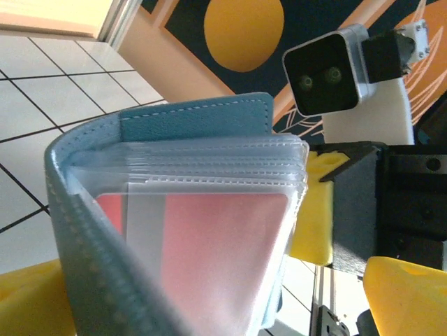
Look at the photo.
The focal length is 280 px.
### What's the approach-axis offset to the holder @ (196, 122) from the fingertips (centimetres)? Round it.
Approximately 2 centimetres.

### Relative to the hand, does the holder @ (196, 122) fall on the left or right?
The holder @ (196, 122)? left.

